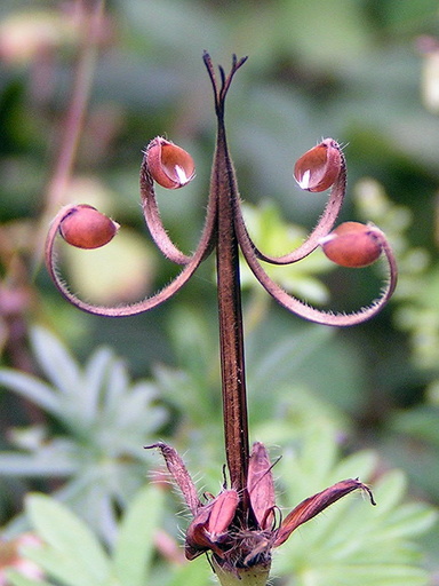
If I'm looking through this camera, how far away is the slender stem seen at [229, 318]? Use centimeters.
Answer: 9.3 cm
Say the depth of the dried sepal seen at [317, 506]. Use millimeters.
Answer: 95 mm
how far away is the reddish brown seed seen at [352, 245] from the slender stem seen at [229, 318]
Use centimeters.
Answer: 1.0 cm
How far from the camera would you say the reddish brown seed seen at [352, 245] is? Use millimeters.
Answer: 91 mm
